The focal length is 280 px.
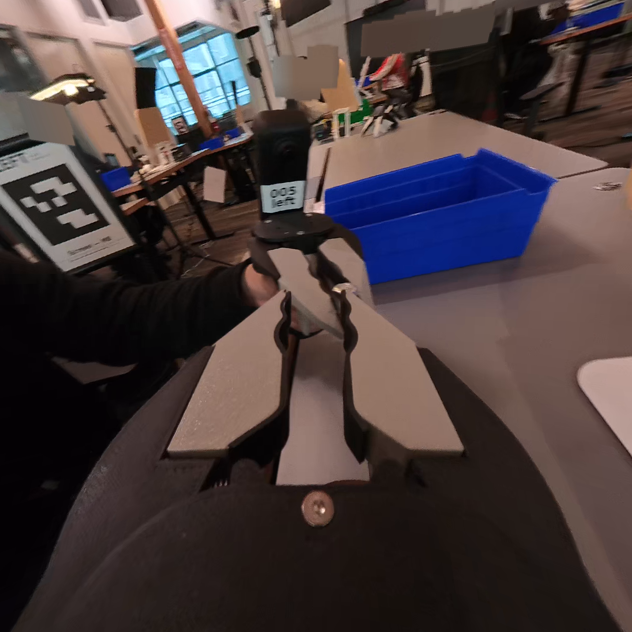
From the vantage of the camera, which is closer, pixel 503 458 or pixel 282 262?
pixel 503 458

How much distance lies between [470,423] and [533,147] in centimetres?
91.6

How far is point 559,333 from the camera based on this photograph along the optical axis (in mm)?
283

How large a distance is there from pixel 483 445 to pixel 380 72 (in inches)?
186.40

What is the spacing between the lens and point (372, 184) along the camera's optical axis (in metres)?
0.518

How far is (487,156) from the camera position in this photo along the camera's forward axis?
0.453 m

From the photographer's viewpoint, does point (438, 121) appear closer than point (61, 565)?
No

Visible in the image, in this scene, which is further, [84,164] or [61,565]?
[84,164]

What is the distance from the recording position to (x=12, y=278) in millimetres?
359

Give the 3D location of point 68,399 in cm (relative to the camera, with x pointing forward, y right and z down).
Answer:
(40.2, -36.2, 12.2)

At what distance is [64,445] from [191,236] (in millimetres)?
3549

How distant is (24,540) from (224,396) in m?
0.448

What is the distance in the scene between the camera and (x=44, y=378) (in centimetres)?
37.6

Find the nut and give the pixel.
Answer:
(344,287)

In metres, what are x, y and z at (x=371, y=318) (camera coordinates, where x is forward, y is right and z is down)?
(0.109, 0.022, 0.001)

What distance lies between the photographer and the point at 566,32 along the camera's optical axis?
2891mm

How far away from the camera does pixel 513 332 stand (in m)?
0.298

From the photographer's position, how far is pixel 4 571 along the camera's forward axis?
0.967ft
